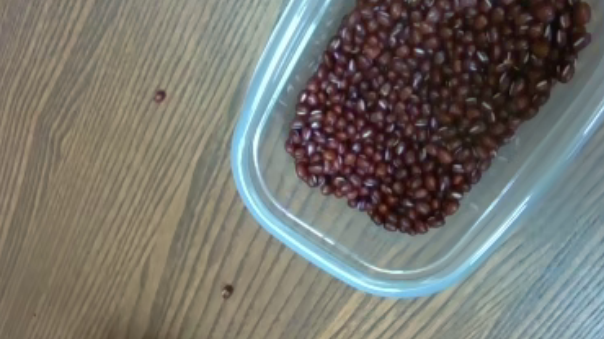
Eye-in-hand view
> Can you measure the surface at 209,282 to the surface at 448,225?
About 152 millimeters, straight-line.
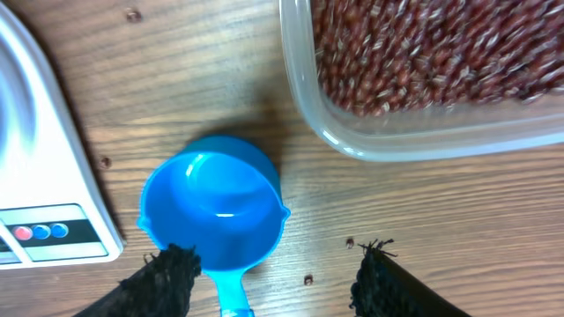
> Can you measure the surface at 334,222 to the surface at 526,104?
About 143 millimeters, straight-line.
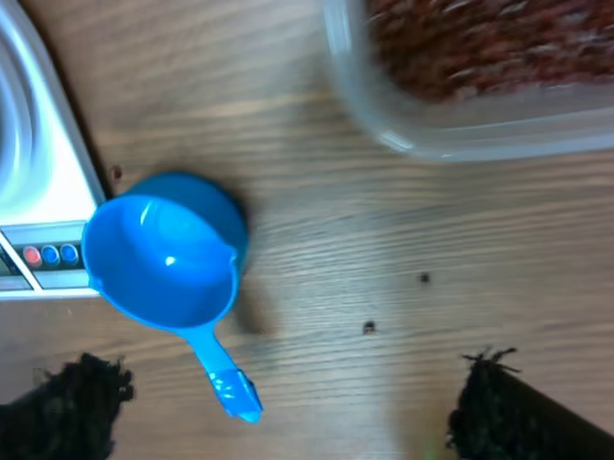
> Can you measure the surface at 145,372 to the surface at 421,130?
About 298 millimeters, straight-line.
